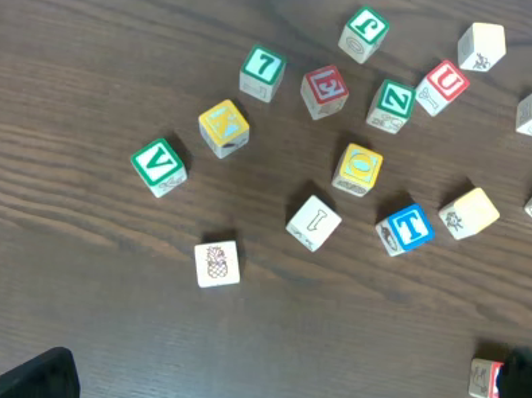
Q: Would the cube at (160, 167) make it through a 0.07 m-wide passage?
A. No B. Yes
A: B.
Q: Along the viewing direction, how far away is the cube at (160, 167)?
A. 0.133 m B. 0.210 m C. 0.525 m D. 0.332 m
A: D.
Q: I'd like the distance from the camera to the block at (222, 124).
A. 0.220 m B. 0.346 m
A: B.
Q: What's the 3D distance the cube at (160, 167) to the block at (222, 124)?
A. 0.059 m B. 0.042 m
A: A.
